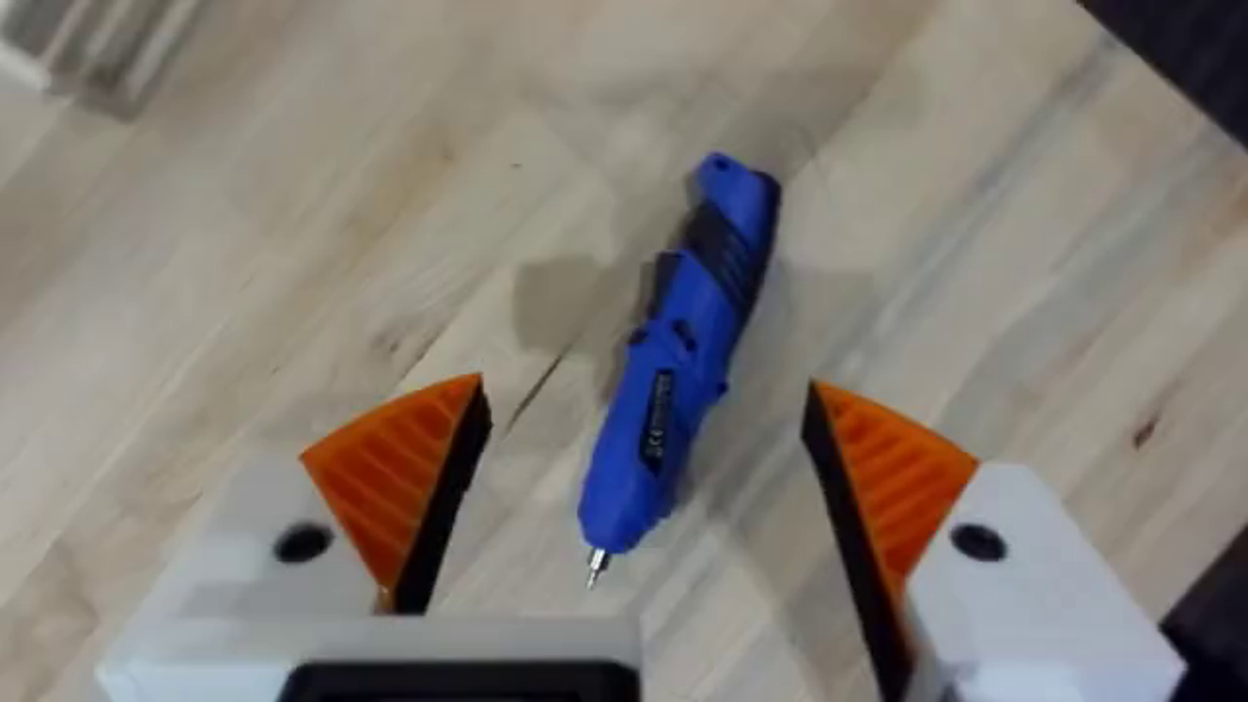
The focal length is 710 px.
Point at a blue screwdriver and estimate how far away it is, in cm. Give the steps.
Pixel: (708, 273)
Endpoints: (614, 554), (743, 166)
Size in the image = sqrt((743 - 614)^2 + (554 - 166)^2) = 409 px
Actual size: about 20.6 cm
Distance from the camera = focal length * actual size / size in the image = 710 * 20.6 / 409 = 35.8 cm
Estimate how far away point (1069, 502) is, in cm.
39.9
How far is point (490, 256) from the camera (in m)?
0.39
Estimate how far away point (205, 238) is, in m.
0.39
